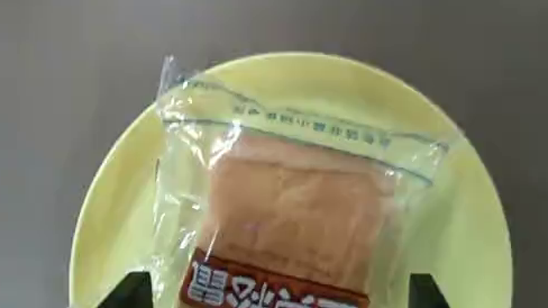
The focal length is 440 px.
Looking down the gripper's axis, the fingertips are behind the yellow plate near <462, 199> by 1.9 inches.
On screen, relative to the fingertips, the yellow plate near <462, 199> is higher.
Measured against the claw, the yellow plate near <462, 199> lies right.
